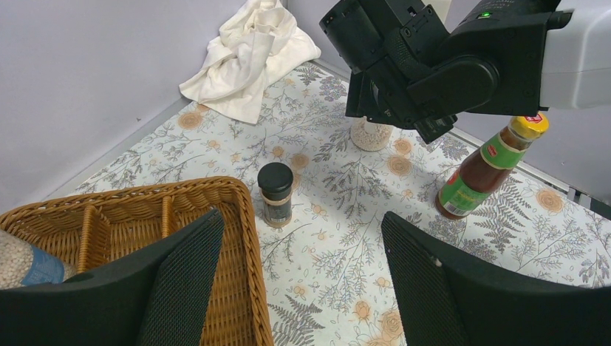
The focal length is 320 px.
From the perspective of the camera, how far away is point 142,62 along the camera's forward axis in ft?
1.590

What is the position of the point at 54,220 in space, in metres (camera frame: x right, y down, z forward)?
(-0.309, 0.059, 0.389)

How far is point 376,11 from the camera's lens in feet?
0.757

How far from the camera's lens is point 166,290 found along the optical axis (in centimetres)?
8.8

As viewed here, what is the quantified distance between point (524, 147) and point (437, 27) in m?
0.180

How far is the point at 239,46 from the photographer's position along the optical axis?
553 millimetres

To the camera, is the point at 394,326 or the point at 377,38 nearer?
the point at 377,38

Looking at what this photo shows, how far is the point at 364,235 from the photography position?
1.453 ft

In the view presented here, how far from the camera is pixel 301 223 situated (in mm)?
448

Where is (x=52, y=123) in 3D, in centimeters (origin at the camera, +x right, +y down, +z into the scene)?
(-33.7, -6.5, 42.1)

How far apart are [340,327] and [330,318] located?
0.61 inches

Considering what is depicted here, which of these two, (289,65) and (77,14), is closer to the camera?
(77,14)

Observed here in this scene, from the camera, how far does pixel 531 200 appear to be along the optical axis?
0.488m

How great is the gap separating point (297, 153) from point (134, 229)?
0.844 feet

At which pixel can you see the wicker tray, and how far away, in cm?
(248, 216), 38.0 cm

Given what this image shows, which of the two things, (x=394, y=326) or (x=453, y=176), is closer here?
(x=394, y=326)

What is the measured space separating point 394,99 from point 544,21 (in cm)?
10.9

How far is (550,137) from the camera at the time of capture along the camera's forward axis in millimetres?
535
